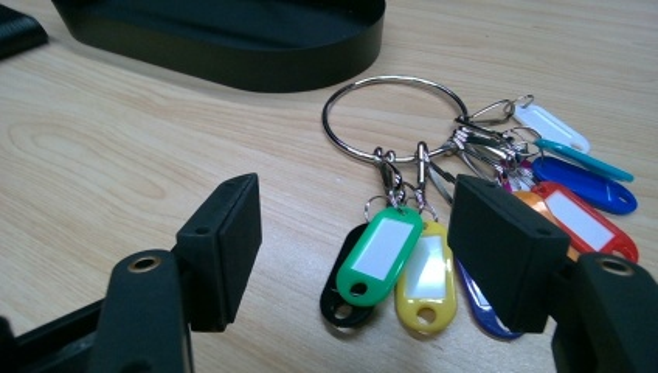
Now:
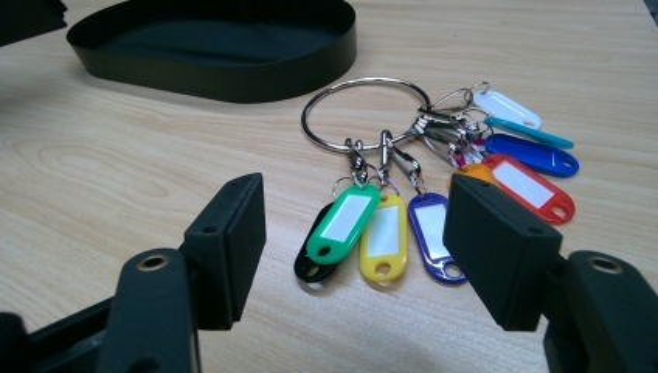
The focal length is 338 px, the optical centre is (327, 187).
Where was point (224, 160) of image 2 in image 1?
[232, 159]
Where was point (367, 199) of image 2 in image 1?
[407, 227]
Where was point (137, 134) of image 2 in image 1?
[129, 117]
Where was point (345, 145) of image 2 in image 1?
[374, 154]
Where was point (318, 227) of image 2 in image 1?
[349, 256]
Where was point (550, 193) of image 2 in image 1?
[609, 234]
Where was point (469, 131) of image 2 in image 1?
[517, 152]
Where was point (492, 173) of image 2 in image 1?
[544, 203]
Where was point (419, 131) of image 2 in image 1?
[459, 146]
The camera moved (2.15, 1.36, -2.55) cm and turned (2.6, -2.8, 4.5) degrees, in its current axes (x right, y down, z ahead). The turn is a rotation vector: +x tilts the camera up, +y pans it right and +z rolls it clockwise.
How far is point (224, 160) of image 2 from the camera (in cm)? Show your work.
Match in image 1: (232, 159)
Lens distortion: small
Without the rotation = (232, 159) rotated by (-2.6, 2.8, -4.5) degrees = (249, 181)
Shift in x = 249 − 224 = 25 px
Pixels from centre = 249 − 327 = -78 px
Depth = (focal length × move right − pixels from centre × move ahead) ÷ shift = (338 × 2.15 − (-78) × (-2.55)) ÷ 25 = (726.7 − 198.9) ÷ 25 = 527.8 ÷ 25 = 21.1 cm
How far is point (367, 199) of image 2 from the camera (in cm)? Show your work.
Match in image 1: (407, 227)
Lens distortion: small
Without the rotation = (407, 227) rotated by (-2.6, 2.8, -4.5) degrees = (429, 236)
Shift in x = 429 − 367 = 62 px
Pixels from centre = 429 − 327 = 102 px
Depth = (focal length × move right − pixels from centre × move ahead) ÷ shift = (338 × 2.15 − 102 × (-2.55)) ÷ 62 = (726.7 − (-260.1)) ÷ 62 = 986.8 ÷ 62 = 15.9 cm
